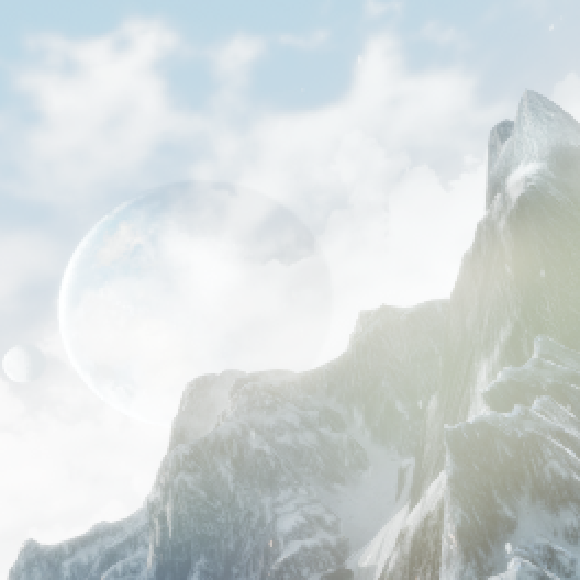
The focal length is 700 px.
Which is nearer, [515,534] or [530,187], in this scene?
[515,534]

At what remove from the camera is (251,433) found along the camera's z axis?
76091 millimetres

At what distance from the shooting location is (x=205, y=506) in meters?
67.9

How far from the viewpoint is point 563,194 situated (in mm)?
48003

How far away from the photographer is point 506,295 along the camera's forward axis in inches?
1734

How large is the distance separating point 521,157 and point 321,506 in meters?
35.2

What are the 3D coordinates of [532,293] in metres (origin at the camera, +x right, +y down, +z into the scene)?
(15.30, 0.27, 42.21)

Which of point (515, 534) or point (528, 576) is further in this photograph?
point (515, 534)

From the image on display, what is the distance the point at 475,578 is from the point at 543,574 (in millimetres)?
3486

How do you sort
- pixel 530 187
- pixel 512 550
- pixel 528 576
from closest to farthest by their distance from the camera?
pixel 528 576 → pixel 512 550 → pixel 530 187

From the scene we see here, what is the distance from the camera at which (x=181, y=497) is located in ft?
229

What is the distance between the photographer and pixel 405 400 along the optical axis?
245 ft

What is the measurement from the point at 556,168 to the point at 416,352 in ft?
103

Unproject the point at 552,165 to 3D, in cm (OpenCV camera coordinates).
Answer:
(2024, -941, 5177)

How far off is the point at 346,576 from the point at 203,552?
74.4ft

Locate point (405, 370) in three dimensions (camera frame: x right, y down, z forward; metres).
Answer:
(13.34, 9.17, 77.74)

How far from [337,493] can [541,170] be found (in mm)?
34893

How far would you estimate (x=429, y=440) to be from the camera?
46.4 m

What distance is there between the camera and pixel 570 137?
173 feet

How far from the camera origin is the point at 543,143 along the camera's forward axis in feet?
179

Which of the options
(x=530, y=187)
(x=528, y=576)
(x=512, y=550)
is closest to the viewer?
(x=528, y=576)

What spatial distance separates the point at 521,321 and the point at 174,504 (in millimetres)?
42801
